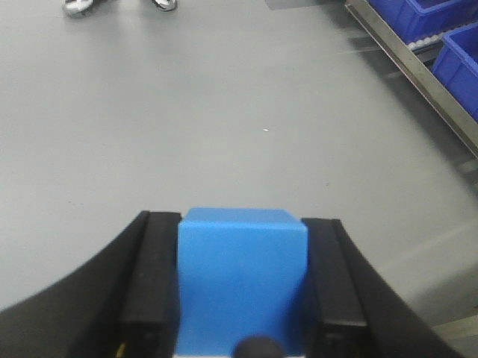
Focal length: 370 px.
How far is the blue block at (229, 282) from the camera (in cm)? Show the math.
True size ≈ 3.9 cm
Opposite edges: (178, 281), (302, 284)
Apparent size = √((302 − 178)² + (284 − 281)²) = 124 px
Distance = focal length × true size / apparent size = 370 × 3.9 / 124 = 11.6 cm
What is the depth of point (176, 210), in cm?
115.8
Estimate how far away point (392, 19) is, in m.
1.426
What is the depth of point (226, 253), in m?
0.119
